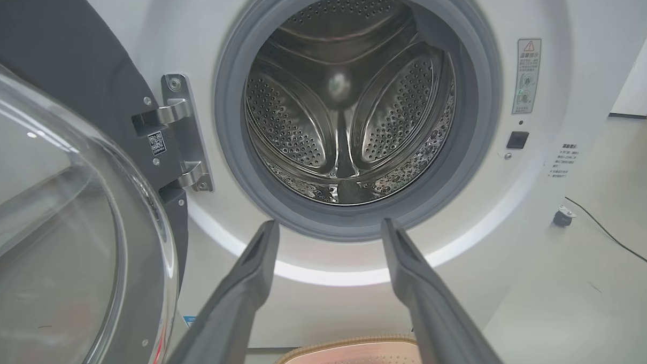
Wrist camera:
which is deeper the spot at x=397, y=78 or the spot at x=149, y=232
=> the spot at x=397, y=78
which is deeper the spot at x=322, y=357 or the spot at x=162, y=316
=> the spot at x=322, y=357
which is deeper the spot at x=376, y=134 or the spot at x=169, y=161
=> the spot at x=376, y=134
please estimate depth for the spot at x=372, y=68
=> 21 inches
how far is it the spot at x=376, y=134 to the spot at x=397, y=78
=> 5 inches
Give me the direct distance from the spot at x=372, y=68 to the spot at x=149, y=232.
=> 20 inches
